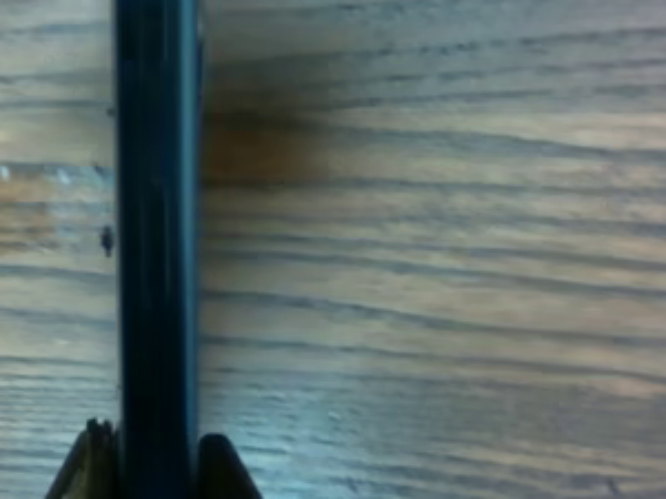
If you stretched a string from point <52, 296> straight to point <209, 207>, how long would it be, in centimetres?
3.8 cm
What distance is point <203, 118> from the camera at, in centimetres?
Looks like 13.4 cm.
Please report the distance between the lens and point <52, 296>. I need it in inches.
Depth: 5.5 in.
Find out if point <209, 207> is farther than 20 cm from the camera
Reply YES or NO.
NO
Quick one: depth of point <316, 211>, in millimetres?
Depth: 142 mm.
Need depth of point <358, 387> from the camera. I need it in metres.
Its depth is about 0.152 m.
